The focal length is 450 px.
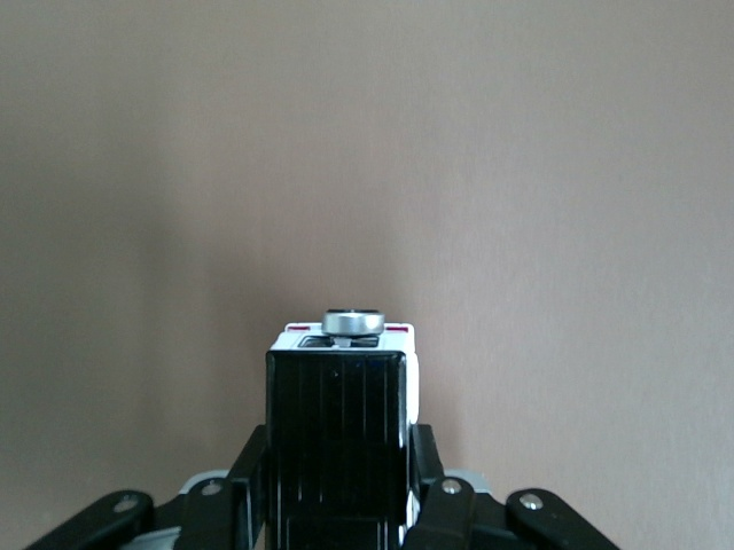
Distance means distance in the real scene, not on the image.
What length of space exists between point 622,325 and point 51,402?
0.236 m

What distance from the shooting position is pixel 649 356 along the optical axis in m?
0.174

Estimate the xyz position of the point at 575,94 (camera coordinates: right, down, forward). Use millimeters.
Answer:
(84, -76, 181)

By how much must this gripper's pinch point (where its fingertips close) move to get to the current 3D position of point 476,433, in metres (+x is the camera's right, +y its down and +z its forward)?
(0.052, -0.001, 0.012)

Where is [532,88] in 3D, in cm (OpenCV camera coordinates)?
(6.7, -7.9, 18.2)

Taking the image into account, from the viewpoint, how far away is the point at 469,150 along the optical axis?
0.596ft

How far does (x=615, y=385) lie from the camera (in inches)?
6.87

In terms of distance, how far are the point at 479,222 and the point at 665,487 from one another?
126 millimetres

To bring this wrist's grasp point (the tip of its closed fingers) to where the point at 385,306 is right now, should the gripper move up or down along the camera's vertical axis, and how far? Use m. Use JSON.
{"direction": "up", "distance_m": 0.052}

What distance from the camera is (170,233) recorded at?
18.6 centimetres

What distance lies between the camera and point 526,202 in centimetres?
18.0

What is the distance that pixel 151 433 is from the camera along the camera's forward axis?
0.182m

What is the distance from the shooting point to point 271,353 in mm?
129

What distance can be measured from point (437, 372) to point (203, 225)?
114 millimetres

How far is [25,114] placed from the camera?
0.191m

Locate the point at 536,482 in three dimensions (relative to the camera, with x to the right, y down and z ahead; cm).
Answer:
(6.5, 8.0, 17.4)

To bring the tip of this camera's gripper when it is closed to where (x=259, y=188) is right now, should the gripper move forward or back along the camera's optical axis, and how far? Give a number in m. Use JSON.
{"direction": "forward", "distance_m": 0.020}

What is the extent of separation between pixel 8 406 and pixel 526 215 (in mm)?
229

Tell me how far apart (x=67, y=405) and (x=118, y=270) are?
60mm

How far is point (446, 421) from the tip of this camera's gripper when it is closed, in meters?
0.043

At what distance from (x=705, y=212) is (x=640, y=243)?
0.029 m

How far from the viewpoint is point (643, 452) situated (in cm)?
17.3
